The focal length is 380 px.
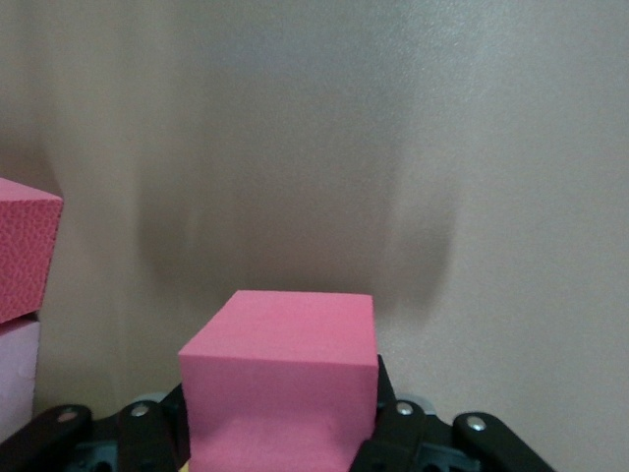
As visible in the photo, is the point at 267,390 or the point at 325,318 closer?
the point at 267,390

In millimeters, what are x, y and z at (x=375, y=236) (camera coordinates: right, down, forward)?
(26, -2, 173)

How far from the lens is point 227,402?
11.9 cm

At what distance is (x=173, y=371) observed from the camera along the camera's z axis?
192 mm

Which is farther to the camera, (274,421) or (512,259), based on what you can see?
(512,259)

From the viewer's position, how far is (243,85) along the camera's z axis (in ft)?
0.561

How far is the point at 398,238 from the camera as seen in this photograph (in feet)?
0.564

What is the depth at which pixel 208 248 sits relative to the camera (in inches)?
7.16

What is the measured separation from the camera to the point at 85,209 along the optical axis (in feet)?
0.613

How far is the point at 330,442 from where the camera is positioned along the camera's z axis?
4.61 inches

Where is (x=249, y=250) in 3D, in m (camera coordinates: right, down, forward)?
(-0.032, 0.005, 0.180)

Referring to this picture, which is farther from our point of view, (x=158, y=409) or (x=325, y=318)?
(x=325, y=318)

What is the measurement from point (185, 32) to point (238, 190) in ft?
0.245

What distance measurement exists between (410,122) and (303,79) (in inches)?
2.00

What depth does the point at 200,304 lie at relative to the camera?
0.609ft

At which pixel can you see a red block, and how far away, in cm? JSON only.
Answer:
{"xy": [285, 380], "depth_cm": 11.4}

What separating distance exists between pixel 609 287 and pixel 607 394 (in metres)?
0.049

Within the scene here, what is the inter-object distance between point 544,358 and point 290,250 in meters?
0.126
